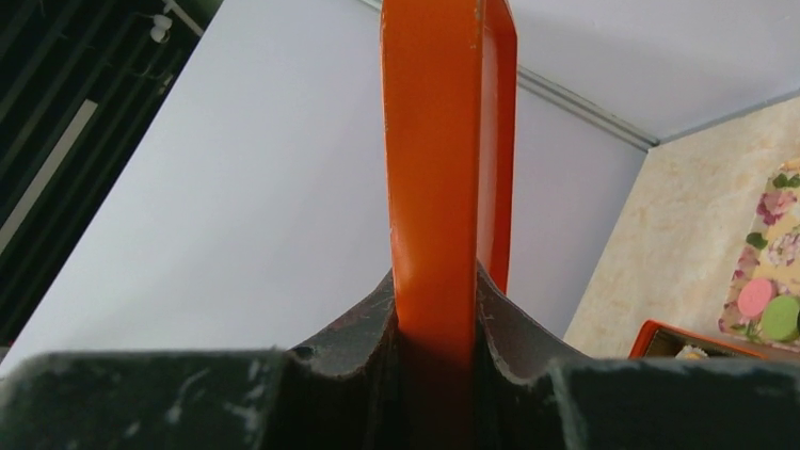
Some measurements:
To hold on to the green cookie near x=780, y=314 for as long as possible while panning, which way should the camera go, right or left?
right

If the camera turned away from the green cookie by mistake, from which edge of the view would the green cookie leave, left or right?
right

